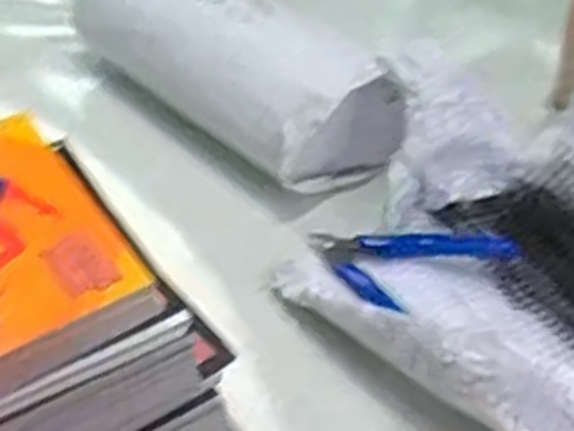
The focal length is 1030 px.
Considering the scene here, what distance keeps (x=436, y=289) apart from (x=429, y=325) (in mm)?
25

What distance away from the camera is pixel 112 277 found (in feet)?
1.434

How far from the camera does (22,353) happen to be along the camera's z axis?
42.7 centimetres

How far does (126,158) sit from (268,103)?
0.435 ft

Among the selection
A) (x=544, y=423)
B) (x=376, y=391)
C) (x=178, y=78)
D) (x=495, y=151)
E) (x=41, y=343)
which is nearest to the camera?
(x=41, y=343)

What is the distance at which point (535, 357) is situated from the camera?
0.578m

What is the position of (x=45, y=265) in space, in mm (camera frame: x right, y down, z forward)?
(-105, 22, 444)

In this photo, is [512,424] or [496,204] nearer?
[512,424]

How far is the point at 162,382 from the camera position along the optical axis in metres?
0.475

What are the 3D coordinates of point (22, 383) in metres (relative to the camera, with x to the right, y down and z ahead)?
(-0.112, 0.071, 0.431)

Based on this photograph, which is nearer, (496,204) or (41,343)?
(41,343)

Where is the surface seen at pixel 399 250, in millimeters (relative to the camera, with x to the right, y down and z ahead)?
(66, 21, 620)

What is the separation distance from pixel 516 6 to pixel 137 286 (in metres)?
0.532

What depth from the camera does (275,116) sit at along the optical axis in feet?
2.119

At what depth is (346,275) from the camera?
0.616 m

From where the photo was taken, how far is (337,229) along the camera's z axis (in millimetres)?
635

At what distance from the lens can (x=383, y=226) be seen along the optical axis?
2.039ft

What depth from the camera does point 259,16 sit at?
0.673m

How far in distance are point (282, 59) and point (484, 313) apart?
20.2cm

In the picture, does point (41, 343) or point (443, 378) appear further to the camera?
point (443, 378)

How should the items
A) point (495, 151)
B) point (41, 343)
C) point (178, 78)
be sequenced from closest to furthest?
point (41, 343) < point (495, 151) < point (178, 78)

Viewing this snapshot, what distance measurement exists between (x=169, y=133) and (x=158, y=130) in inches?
0.43

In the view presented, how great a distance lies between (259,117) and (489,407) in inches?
10.14
